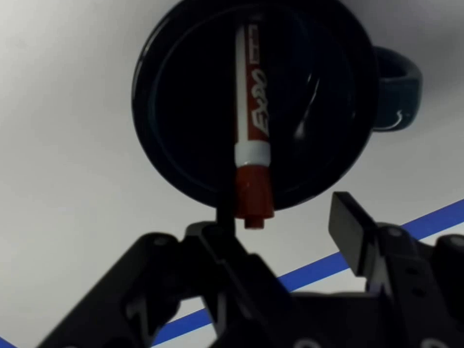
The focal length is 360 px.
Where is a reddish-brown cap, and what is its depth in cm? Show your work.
Location: (254, 191)
Edge pixels: (254, 165), (255, 228)
Apparent span = sqrt((255 - 254)^2 + (228 - 165)^2) = 63 px
Actual span: about 2.9 cm
Depth = focal length * actual span / apparent span = 360 * 2.9 / 63 = 16.6 cm
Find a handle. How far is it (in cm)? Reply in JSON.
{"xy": [399, 71], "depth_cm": 17.2}
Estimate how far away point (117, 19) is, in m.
0.22
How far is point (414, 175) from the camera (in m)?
0.27
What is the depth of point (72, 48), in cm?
22.6
